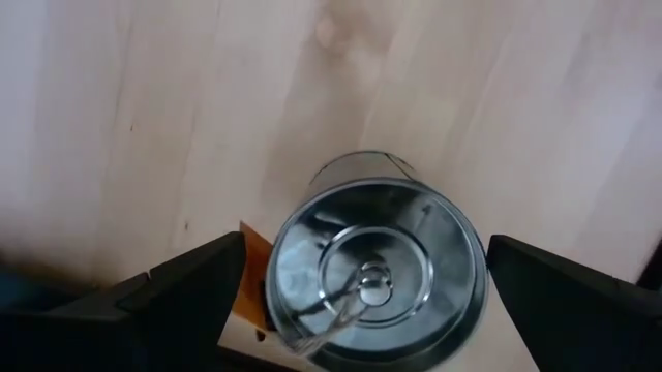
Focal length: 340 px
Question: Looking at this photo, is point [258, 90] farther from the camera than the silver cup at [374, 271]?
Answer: Yes.

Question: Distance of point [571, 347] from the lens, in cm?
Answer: About 7.4cm.

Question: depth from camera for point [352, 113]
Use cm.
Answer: About 19.2cm.

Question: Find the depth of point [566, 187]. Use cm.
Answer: About 19.8cm.

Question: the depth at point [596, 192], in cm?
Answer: About 19.9cm.

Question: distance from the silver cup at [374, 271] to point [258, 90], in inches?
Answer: About 5.1in.

